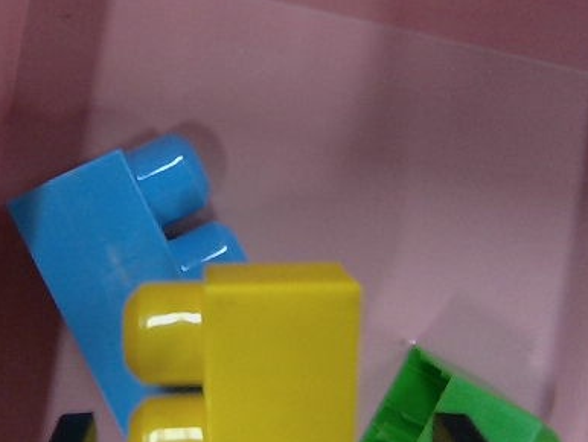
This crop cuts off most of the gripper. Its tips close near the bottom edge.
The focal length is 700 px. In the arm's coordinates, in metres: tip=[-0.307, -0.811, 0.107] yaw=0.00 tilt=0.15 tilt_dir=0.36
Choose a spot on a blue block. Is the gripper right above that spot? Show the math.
Blue block: at (93, 224)
Where the gripper would land: (271, 435)
Offset right in the image: about -0.041 m
Offset up in the image: about 0.043 m
Image right, in the arm's axes = (cos(yaw), sin(yaw)) = (cos(0.00), sin(0.00)) = (1.000, 0.000)
Image up, in the arm's axes = (-sin(yaw), cos(yaw)) = (0.000, 1.000)
Move = offset right * image right + offset up * image up = -0.041 * (1.000, 0.000) + 0.043 * (0.000, 1.000) = (-0.041, 0.043) m
New position = tip + move = (-0.307, -0.811) + (-0.041, 0.043) = (-0.348, -0.768) m
Distance to move = sqrt((-0.041)^2 + 0.043^2) = 0.059 m
Lined up (within 0.02 m)? 0.059 >= 0.02, so no
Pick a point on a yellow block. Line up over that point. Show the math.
Yellow block: at (259, 333)
Where the gripper would land: (271, 435)
Offset right in the image: about -0.003 m
Offset up in the image: about 0.025 m
Image right, in the arm's axes = (cos(yaw), sin(yaw)) = (cos(0.00), sin(0.00)) = (1.000, 0.000)
Image up, in the arm's axes = (-sin(yaw), cos(yaw)) = (0.000, 1.000)
Move = offset right * image right + offset up * image up = -0.003 * (1.000, 0.000) + 0.025 * (0.000, 1.000) = (-0.003, 0.025) m
New position = tip + move = (-0.307, -0.811) + (-0.003, 0.025) = (-0.310, -0.786) m
Distance to move = sqrt((-0.003)^2 + 0.025^2) = 0.025 m
Lined up to begin with (within 0.02 m)? 0.025 >= 0.02, so no
